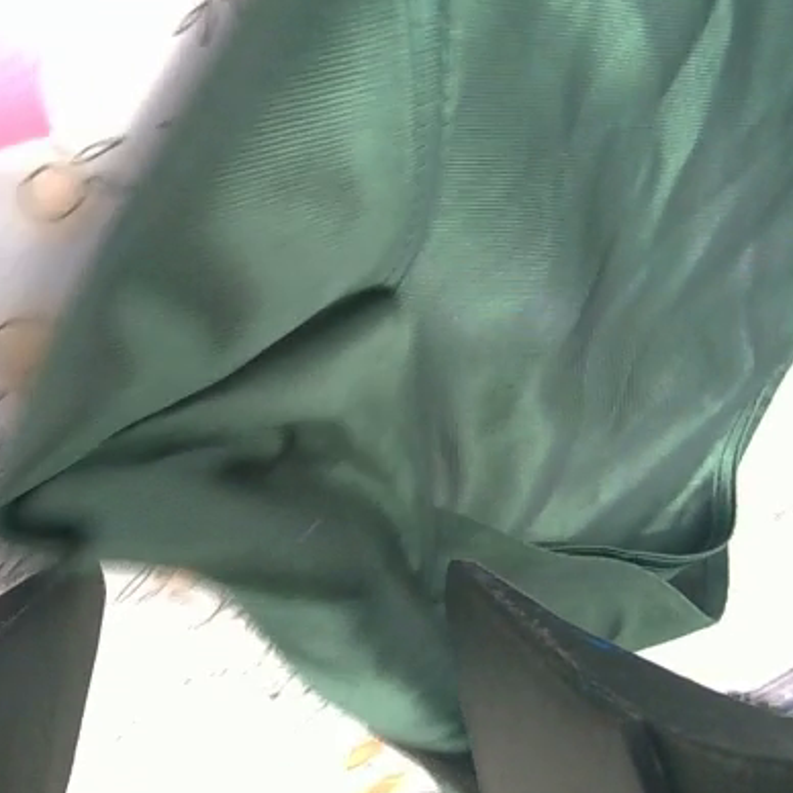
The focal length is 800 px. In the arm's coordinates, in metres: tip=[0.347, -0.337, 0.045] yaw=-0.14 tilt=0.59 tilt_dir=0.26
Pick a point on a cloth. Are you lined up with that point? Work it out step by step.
Cloth: at (464, 272)
Spot straight below the gripper: (248, 550)
Offset right in the image ≈ 0.055 m
Offset up in the image ≈ 0.041 m
Image right, in the arm's axes = (cos(yaw), sin(yaw)) = (cos(-0.14), sin(-0.14)) = (0.990, -0.140)
Image up, in the arm's axes = (-sin(yaw), cos(yaw)) = (0.140, 0.990)
Move = offset right × image right + offset up × image up = 0.055 × (0.990, -0.140) + 0.041 × (0.140, 0.990) = (0.060, 0.033) m
New position = tip + move = (0.347, -0.337) + (0.060, 0.033) = (0.407, -0.304) m
Distance to move = √(0.060² + 0.033²) = 0.068 m
Lined up (within 0.02 m)? 0.068 ≥ 0.02, so no
